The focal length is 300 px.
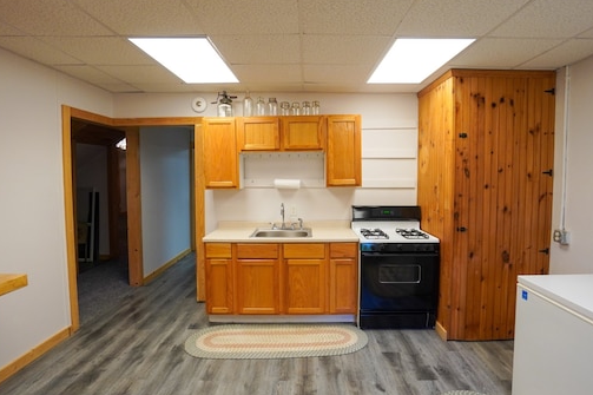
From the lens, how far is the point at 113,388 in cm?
224

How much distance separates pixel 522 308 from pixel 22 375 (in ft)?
11.9

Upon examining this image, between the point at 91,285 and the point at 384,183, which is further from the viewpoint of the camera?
the point at 91,285

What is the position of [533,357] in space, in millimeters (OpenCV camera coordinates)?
(1459, 986, 1815)

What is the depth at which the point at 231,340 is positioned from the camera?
9.42ft

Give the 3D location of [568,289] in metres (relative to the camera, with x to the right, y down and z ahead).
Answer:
(1.57, 0.53, 1.69)

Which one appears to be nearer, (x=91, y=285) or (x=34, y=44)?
(x=34, y=44)

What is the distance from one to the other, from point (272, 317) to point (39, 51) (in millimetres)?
3033

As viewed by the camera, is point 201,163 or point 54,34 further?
point 201,163

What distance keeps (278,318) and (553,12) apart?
323 cm

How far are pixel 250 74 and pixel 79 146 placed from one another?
423 centimetres

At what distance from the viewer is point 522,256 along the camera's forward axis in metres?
2.71

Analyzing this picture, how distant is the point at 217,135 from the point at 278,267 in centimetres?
156

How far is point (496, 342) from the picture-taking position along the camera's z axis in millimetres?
2741

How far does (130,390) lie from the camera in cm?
222

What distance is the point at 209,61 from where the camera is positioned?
8.74 ft

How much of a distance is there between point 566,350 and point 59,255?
12.8ft

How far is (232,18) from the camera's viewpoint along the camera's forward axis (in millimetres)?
1886

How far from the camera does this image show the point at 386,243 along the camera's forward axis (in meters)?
2.92

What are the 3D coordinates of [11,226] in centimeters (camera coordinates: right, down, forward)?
(-220, 23, 244)

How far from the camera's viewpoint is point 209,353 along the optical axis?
2.67 metres

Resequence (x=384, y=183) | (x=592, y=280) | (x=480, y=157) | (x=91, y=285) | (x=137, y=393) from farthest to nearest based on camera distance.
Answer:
(x=91, y=285) > (x=384, y=183) > (x=480, y=157) > (x=137, y=393) > (x=592, y=280)

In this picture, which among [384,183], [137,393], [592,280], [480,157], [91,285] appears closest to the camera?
[592,280]
